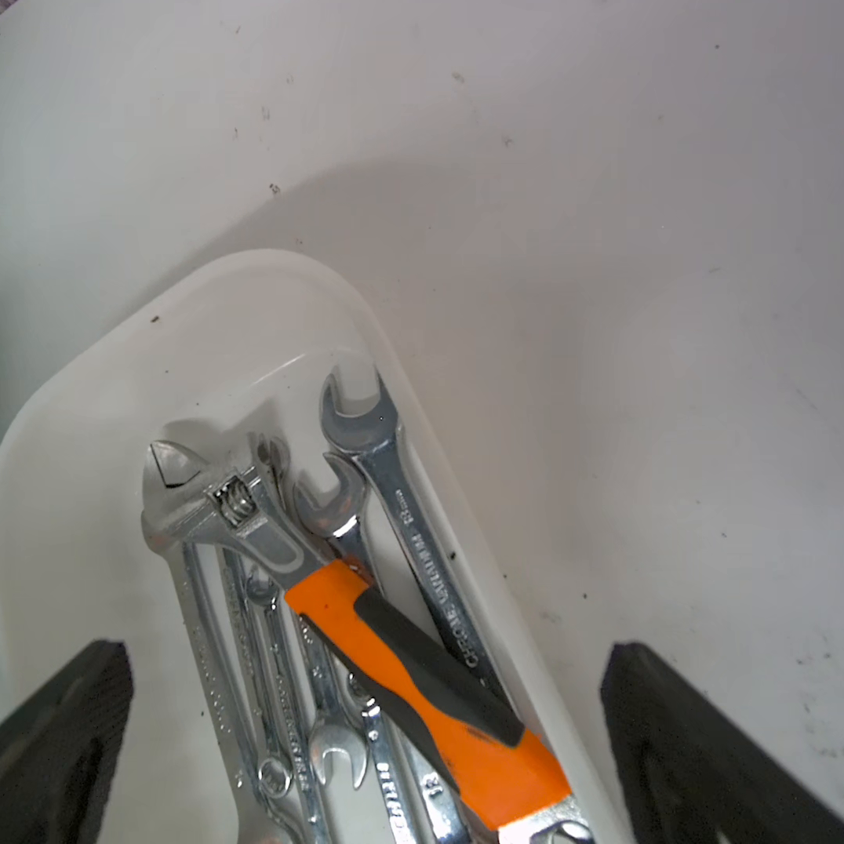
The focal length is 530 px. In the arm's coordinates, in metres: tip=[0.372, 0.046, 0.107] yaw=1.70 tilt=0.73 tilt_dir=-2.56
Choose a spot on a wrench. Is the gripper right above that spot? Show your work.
Wrench: at (421, 686)
Going straight down, the gripper lands at: (457, 576)
Gap right in the picture: about -0.008 m
Gap up in the picture: about -0.028 m
Picture right, in the arm's axes = (cos(yaw), sin(yaw)) = (cos(1.70), sin(1.70)) = (-0.129, 0.992)
Picture up, in the arm's axes = (-sin(yaw), cos(yaw)) = (-0.992, -0.129)
Move = gap right * picture right + gap up * picture up = -0.008 * (-0.129, 0.992) + (-0.028) * (-0.992, -0.129) = (0.029, -0.004) m
New position = tip + move = (0.372, 0.046) + (0.029, -0.004) = (0.401, 0.042) m
Length of the move = sqrt(0.029^2 + (-0.004)^2) = 0.029 m
Lined up (within 0.02 m)? 0.029 >= 0.02, so no
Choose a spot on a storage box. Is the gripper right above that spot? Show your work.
Storage box: at (55, 426)
Going straight down, the gripper lands at: (457, 576)
Gap right in the picture: about -0.142 m
Gap up in the picture: about 0.049 m
Picture right, in the arm's axes = (cos(yaw), sin(yaw)) = (cos(1.70), sin(1.70)) = (-0.129, 0.992)
Picture up, in the arm's axes = (-sin(yaw), cos(yaw)) = (-0.992, -0.129)
Move = gap right * picture right + gap up * picture up = -0.142 * (-0.129, 0.992) + 0.049 * (-0.992, -0.129) = (-0.030, -0.147) m
New position = tip + move = (0.372, 0.046) + (-0.030, -0.147) = (0.342, -0.101) m
Length of the move = sqrt((-0.030)^2 + (-0.147)^2) = 0.150 m
Lined up (within 0.02 m)? 0.150 >= 0.02, so no
